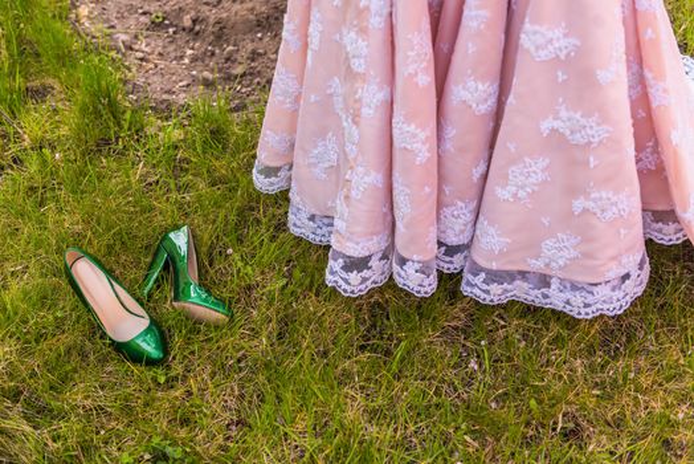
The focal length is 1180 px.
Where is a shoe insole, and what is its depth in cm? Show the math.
Location: (110, 302)
Endpoints: (73, 259), (137, 334)
Apparent span = sqrt((137 - 73)^2 + (334 - 259)^2) = 99 px
Physical span: about 15.0 cm
Distance = focal length * physical span / apparent span = 1180 * 15.0 / 99 = 178.8 cm
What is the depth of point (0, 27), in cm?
215.9
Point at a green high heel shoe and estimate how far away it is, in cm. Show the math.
Location: (114, 309)
Endpoints: (66, 251), (159, 362)
Apparent span = sqrt((159 - 66)^2 + (362 - 251)^2) = 145 px
Physical span: about 22.0 cm
Distance = focal length * physical span / apparent span = 1180 * 22.0 / 145 = 179.0 cm
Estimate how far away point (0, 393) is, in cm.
172.6
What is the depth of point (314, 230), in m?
1.785
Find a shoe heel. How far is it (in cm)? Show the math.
Location: (154, 269)
Endpoints: (143, 296), (163, 247)
Apparent span = sqrt((163 - 143)^2 + (296 - 247)^2) = 53 px
Physical span: about 8.3 cm
Distance = focal length * physical span / apparent span = 1180 * 8.3 / 53 = 184.8 cm
